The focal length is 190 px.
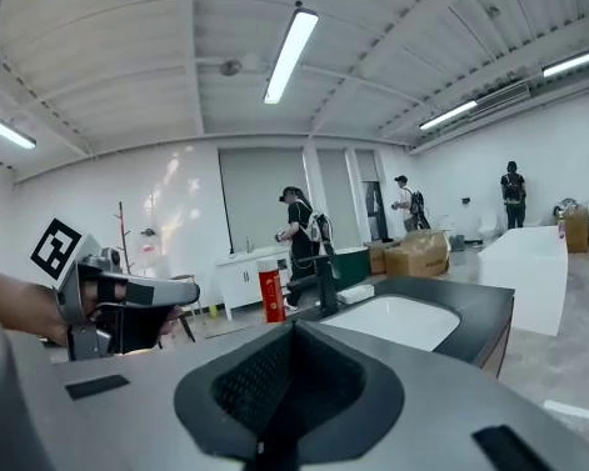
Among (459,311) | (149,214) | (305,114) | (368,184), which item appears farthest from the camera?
(368,184)

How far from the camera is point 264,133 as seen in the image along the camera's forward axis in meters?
2.994

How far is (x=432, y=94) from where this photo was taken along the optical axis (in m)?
2.365

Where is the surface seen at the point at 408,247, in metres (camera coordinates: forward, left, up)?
(2.497, -1.648, -0.187)

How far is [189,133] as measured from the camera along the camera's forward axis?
8.458 ft

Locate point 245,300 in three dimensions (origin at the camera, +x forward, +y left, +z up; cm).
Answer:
(245.8, 66.1, -88.4)

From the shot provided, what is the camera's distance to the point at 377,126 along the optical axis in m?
3.546

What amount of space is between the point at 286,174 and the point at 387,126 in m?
2.450

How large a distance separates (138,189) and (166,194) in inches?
19.26

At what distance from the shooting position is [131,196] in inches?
92.88

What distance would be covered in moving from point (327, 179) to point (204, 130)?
238.6 centimetres

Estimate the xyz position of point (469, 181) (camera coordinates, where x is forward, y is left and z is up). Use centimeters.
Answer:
(310.1, -376.1, 113.6)

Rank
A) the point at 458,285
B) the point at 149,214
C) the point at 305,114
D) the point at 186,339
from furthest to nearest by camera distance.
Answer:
the point at 305,114 > the point at 149,214 > the point at 186,339 > the point at 458,285

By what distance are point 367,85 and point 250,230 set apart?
290.6 cm

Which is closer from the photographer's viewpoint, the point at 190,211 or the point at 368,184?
the point at 190,211

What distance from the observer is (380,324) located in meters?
0.498

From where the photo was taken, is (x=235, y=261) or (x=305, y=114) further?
(x=305, y=114)

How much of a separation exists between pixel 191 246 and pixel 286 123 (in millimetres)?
2667

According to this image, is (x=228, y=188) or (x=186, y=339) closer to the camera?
(x=186, y=339)

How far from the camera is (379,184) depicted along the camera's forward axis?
403.0cm

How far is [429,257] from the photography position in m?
2.312

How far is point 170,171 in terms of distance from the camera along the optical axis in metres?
2.599

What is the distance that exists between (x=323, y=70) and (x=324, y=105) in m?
1.072
